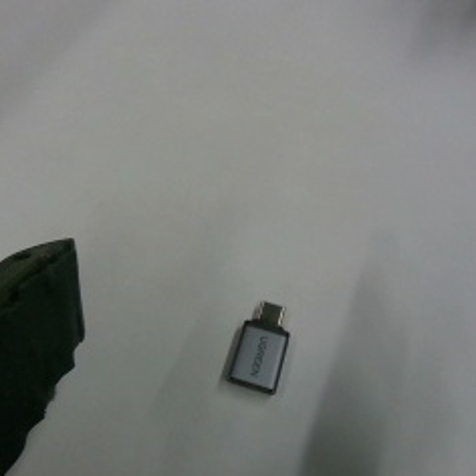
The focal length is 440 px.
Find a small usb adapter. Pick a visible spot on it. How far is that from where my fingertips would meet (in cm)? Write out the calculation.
Where the fingertips would meet: at (285, 271), depth ≈ 11.4 cm
Small usb adapter: at (265, 337), depth ≈ 13.1 cm
Forward = object depth - fingertip depth = 13.1 - 11.4 = 1.7 cm
Right of the fingertips ≈ -0.4 cm
Down from the fingertips ≈ 2.1 cm
Total distance = sqrt(forward^2 + right^2 + down^2) = sqrt(1.7^2 + (-0.4)^2 + 2.1^2) = 2.7 cm
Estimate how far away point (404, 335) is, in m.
0.142
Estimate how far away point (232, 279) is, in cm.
14.7
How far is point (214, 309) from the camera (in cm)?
14.1
